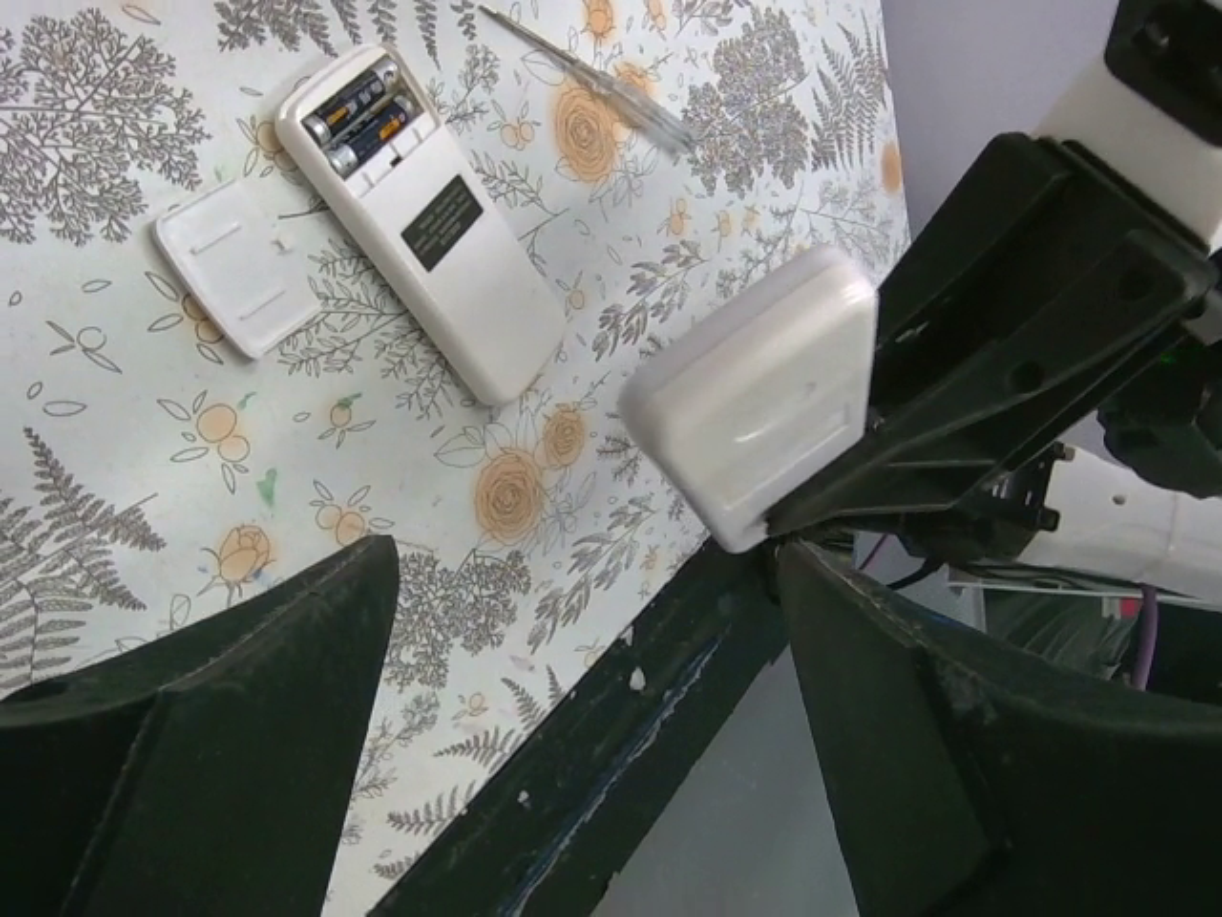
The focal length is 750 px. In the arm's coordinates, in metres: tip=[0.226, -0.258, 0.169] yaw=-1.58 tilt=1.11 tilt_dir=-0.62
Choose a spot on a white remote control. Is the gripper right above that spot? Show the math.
White remote control: pixel (367, 134)
Spot straight below the gripper: (251, 503)
Gap right in the picture: about 0.032 m
Gap up in the picture: about 0.124 m
Picture right, in the arm's axes = (cos(yaw), sin(yaw)) = (cos(-1.58), sin(-1.58)) = (-0.009, -1.000)
Picture up, in the arm's axes = (-sin(yaw), cos(yaw)) = (1.000, -0.009)
Move = gap right * picture right + gap up * picture up = 0.032 * (-0.009, -1.000) + 0.124 * (1.000, -0.009) = (0.124, -0.033) m
Goal = tip + move = (0.226, -0.258) + (0.124, -0.033) = (0.350, -0.291) m
Distance to move = sqrt(0.124^2 + (-0.033)^2) = 0.128 m
Lined up (within 0.02 m)? 0.128 >= 0.02, so no
